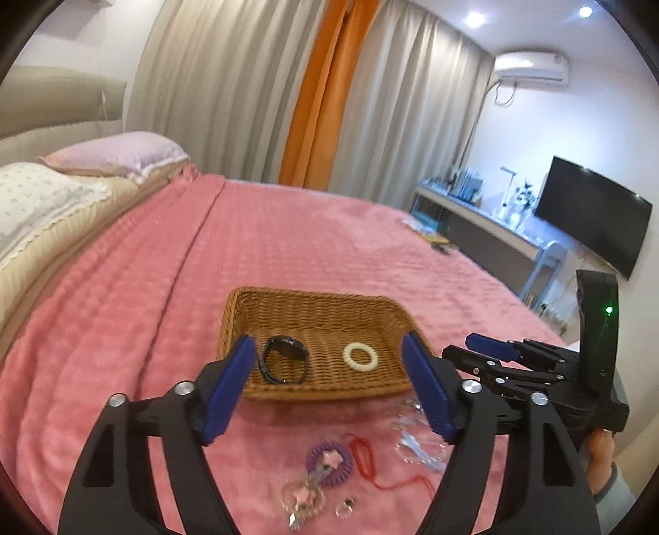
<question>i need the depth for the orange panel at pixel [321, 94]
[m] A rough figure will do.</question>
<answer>Approximately 1.60 meters.</answer>
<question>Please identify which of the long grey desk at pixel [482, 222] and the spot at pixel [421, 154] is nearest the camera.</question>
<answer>The long grey desk at pixel [482, 222].</answer>
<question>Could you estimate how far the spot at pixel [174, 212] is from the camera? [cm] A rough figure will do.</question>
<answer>Approximately 67 centimeters.</answer>
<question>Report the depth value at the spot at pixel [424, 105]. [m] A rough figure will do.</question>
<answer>Approximately 1.82 meters.</answer>
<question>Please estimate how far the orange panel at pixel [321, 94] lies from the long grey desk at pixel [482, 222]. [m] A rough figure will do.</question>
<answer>Approximately 1.52 meters.</answer>
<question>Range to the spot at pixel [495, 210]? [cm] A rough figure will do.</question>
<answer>Approximately 187 centimeters.</answer>
